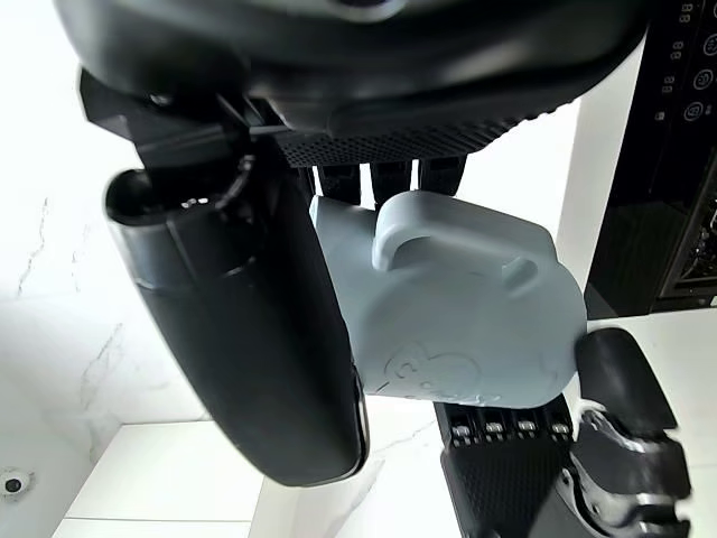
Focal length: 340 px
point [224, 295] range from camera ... 5 cm.
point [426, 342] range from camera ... 10 cm.
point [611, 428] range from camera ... 12 cm.
